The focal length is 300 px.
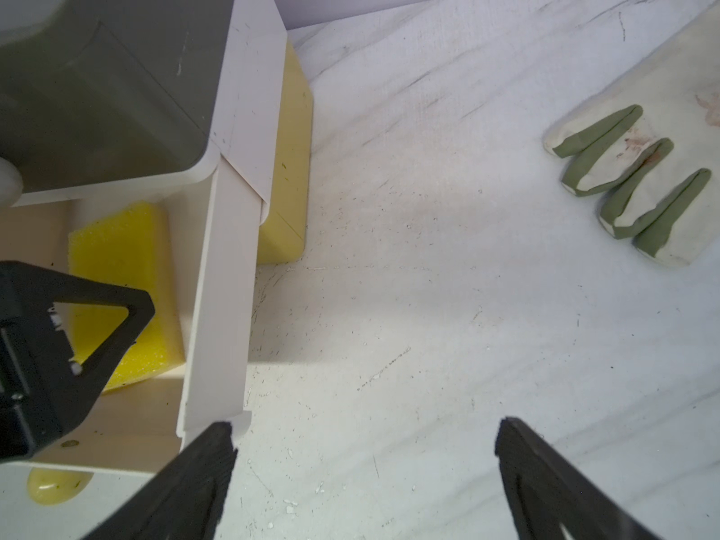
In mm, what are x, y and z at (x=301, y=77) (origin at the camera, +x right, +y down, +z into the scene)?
(-62, -190, 316)

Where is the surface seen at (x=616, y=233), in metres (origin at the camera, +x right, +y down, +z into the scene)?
(0.207, -0.028, 0.242)

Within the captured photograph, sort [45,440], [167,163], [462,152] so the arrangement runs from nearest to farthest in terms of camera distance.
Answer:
[45,440], [167,163], [462,152]

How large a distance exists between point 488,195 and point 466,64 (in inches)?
6.01

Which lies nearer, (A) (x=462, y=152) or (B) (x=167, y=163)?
(B) (x=167, y=163)

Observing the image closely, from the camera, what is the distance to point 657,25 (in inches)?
11.52

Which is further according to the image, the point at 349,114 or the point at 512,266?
the point at 349,114

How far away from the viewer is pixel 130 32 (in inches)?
4.69

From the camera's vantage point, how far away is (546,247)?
0.843ft

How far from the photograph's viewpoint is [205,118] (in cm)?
16.4

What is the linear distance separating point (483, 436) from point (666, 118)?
0.29 m

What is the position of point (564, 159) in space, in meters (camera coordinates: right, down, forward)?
(0.188, -0.094, 0.275)

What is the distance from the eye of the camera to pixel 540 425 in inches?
8.76

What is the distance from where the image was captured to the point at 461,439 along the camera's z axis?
9.06 inches

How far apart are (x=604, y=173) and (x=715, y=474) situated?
0.687 feet

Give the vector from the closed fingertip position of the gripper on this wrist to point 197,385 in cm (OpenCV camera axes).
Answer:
(-8.3, 0.6, 5.8)

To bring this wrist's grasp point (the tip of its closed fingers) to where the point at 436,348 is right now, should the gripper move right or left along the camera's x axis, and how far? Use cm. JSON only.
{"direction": "right", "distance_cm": 6.2}

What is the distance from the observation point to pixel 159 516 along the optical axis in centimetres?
6.4

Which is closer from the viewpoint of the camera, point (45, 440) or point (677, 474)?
point (45, 440)

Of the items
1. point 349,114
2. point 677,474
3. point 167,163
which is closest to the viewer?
point 167,163

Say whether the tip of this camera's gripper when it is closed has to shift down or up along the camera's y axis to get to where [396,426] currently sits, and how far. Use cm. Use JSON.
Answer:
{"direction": "down", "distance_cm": 6.7}

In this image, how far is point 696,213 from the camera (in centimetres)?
23.1

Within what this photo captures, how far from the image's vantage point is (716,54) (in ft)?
0.87

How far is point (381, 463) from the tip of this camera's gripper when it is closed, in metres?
0.17

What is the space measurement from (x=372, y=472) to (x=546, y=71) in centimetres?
38.6

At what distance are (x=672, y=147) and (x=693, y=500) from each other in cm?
24.4

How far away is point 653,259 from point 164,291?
36.3cm
